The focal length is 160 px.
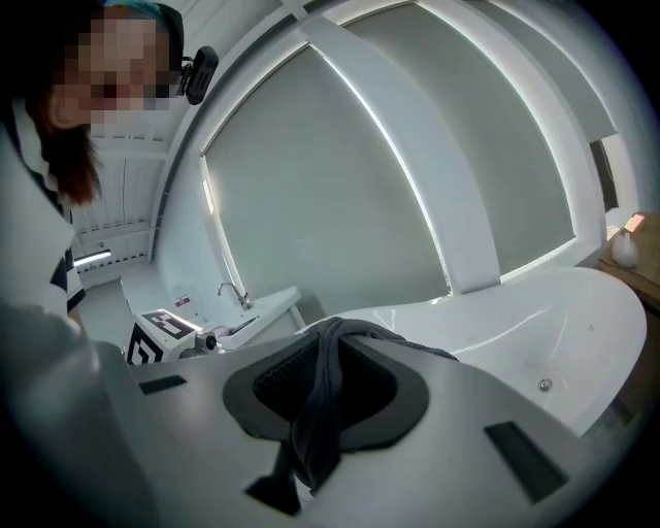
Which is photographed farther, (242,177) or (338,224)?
(242,177)

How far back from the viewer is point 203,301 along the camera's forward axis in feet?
4.683

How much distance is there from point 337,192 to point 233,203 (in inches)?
36.15

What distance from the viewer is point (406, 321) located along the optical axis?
2.057 ft

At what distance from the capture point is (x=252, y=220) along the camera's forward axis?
1094 millimetres

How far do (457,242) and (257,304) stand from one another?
46.59 inches

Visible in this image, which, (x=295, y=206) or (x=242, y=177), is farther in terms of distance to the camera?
(x=242, y=177)

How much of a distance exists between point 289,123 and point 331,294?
3.883 feet

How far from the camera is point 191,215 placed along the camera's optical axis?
3.947 feet

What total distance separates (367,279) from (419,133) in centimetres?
76.8

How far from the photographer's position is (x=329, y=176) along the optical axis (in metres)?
0.825

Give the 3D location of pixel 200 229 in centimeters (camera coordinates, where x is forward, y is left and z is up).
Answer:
(116.7, 121.3, 27.7)

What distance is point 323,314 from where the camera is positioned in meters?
1.041

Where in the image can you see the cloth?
[321,414]

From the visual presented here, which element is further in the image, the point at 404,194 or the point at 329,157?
the point at 329,157

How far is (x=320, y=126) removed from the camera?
769 millimetres

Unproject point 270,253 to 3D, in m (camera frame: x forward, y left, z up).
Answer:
(1.092, 0.452, 0.047)

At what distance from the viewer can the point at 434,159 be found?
0.499m
